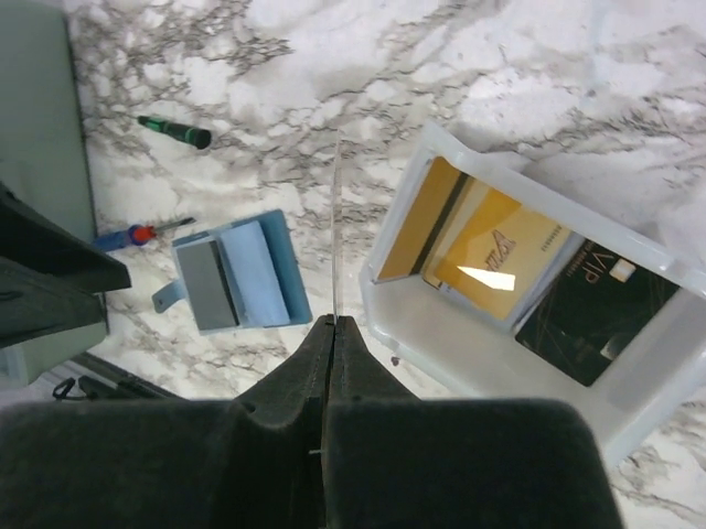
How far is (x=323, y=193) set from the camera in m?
0.35

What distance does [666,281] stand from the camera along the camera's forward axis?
0.23 metres

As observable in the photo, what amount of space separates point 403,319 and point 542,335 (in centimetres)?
9.1

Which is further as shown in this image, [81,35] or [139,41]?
[81,35]

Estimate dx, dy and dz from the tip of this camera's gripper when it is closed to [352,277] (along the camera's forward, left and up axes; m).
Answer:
(0.205, -0.003, 0.012)

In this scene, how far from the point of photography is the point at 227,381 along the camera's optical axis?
0.47 meters

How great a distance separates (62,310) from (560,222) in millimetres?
242

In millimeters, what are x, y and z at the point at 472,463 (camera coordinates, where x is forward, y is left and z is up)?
(30, -8, -14)

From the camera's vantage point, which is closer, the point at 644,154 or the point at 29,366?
the point at 644,154

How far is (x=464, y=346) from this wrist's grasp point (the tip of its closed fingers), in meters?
0.14

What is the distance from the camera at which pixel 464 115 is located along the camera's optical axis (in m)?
0.28

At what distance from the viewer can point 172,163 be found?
432 millimetres

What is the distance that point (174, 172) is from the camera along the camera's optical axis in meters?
0.43

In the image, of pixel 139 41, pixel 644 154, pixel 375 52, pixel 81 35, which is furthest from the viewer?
pixel 81 35

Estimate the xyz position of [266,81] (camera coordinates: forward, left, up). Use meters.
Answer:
(0.350, 0.073, 0.152)

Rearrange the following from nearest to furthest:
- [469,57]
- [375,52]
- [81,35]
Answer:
[469,57] < [375,52] < [81,35]

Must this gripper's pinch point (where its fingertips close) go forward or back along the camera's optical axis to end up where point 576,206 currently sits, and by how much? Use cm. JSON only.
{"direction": "forward", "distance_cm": 3.9}

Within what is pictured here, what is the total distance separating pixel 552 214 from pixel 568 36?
0.12 meters

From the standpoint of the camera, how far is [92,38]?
448 millimetres

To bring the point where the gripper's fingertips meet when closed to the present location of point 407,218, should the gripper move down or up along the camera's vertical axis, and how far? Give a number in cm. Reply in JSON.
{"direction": "up", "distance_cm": 4.8}

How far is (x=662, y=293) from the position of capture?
0.23 meters

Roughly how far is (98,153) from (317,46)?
0.32 m

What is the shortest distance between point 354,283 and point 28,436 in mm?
324

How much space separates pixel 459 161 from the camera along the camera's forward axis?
20.8cm

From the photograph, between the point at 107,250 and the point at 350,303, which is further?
the point at 107,250

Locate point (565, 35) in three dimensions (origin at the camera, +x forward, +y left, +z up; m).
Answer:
(0.239, -0.117, 0.130)

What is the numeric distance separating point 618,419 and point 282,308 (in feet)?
0.85
